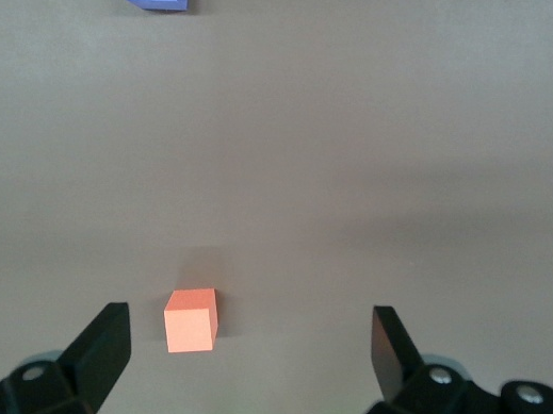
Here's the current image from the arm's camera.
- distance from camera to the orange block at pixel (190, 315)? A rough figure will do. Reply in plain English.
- The orange block at pixel (190, 315) sits 55cm from the camera.
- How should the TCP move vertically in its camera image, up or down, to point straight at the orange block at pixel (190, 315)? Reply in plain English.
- To aim directly at the orange block at pixel (190, 315), the end effector must shift, in its own camera frame, down.
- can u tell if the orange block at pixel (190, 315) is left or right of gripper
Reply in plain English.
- In this image, the orange block at pixel (190, 315) sits on the gripper's left.
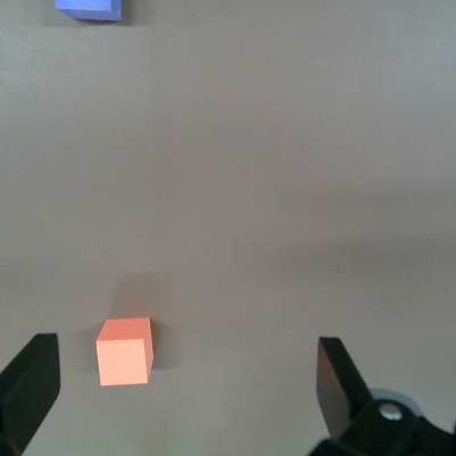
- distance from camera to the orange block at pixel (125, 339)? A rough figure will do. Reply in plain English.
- The orange block at pixel (125, 339) sits 55cm from the camera.
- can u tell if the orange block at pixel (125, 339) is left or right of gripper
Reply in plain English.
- In this image, the orange block at pixel (125, 339) sits on the gripper's left.
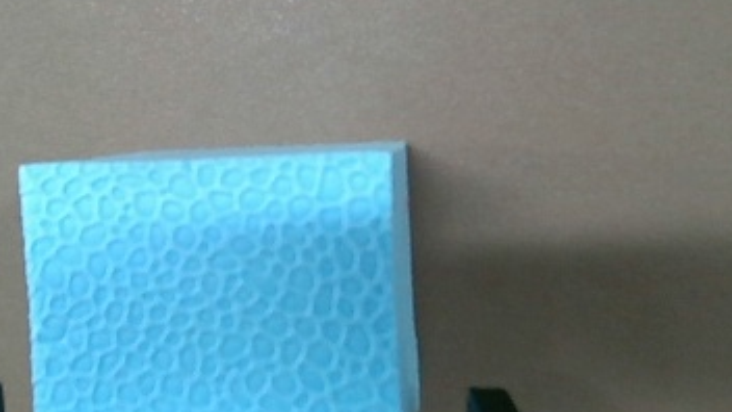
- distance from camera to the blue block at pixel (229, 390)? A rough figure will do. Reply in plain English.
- The blue block at pixel (229, 390) sits 12cm from the camera.
